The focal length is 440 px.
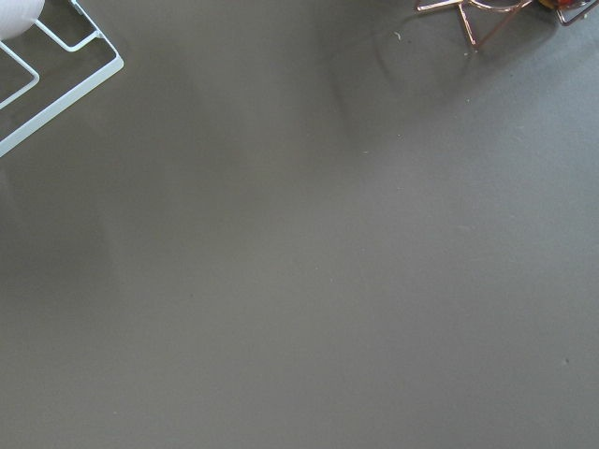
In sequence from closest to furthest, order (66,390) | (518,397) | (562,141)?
(66,390) < (518,397) < (562,141)

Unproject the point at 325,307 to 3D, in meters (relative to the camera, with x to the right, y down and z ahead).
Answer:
(0.020, 0.062, 0.336)

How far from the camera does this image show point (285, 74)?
0.35 m

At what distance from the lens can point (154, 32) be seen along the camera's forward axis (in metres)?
0.35

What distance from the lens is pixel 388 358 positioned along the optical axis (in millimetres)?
336

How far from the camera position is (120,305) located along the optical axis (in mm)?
323

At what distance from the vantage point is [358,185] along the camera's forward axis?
1.145 ft

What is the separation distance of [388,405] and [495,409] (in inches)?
3.36

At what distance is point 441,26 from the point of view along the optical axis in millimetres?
371

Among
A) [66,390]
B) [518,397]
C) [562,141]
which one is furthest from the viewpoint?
[562,141]

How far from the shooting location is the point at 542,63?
1.234ft

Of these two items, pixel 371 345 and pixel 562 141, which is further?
pixel 562 141

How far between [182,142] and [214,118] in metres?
0.03

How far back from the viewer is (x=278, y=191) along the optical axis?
343 millimetres

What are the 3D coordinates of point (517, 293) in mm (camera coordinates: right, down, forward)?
(175, 53, 351)

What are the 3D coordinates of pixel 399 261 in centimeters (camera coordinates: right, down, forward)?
(7.9, 2.7, 34.5)

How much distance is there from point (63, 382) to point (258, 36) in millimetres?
304

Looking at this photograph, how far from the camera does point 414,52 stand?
366 millimetres

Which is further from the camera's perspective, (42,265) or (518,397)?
(518,397)

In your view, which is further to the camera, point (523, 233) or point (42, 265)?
point (523, 233)

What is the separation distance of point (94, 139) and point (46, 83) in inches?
2.24

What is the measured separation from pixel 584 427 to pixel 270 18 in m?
0.42

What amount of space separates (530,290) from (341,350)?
0.531 ft
